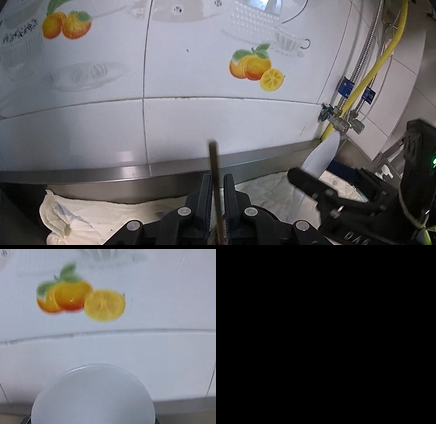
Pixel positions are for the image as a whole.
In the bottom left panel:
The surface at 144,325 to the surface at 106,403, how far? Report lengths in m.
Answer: 0.129 metres
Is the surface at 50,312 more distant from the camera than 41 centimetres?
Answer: No
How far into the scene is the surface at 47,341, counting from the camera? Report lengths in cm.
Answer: 21.6 centimetres
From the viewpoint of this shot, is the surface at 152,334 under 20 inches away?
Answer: Yes
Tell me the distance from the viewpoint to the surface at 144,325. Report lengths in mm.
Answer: 208 millimetres
